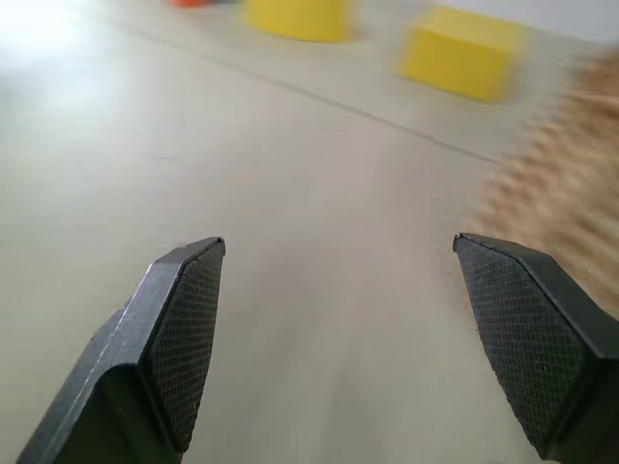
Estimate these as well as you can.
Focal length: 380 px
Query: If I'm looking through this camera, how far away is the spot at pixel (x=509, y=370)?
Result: 0.077 m or so.
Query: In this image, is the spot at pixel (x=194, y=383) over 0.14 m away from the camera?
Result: No.
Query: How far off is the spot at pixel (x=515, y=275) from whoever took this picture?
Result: 0.075 m.
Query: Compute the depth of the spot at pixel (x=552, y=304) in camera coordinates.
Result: 0.065 m or so.
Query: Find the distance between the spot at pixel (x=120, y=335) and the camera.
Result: Depth: 0.061 m.
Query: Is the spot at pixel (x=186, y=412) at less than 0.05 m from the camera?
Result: No.
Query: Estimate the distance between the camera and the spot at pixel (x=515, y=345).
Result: I'd estimate 0.075 m.
